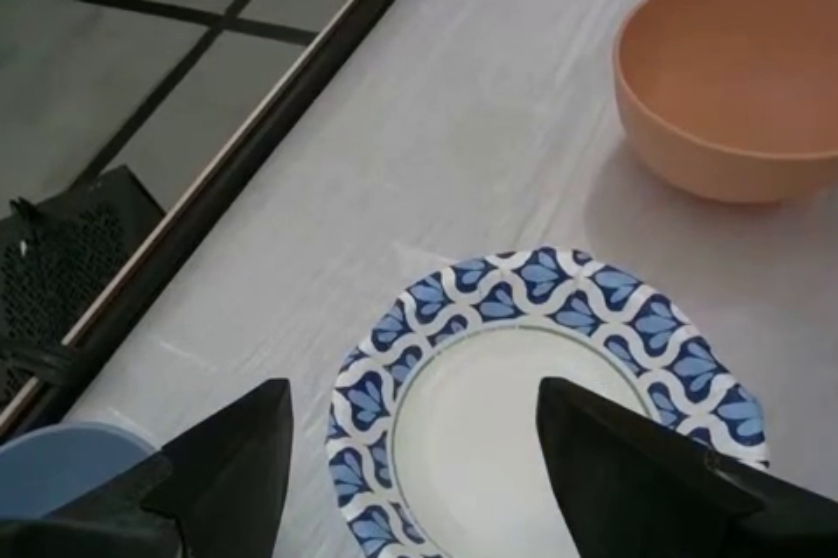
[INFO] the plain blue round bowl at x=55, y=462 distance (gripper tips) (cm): 24.2
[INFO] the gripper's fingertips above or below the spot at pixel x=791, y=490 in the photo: above
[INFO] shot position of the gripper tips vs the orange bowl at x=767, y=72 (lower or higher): lower
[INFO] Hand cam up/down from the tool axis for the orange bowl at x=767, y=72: up
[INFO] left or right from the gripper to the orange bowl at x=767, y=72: right
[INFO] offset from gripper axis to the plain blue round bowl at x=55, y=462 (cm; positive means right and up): -16.3, -11.2
